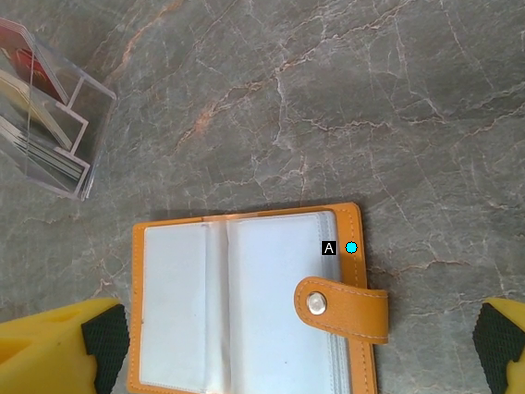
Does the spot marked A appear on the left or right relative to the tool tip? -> right
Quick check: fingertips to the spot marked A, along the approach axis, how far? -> roughly 68 mm
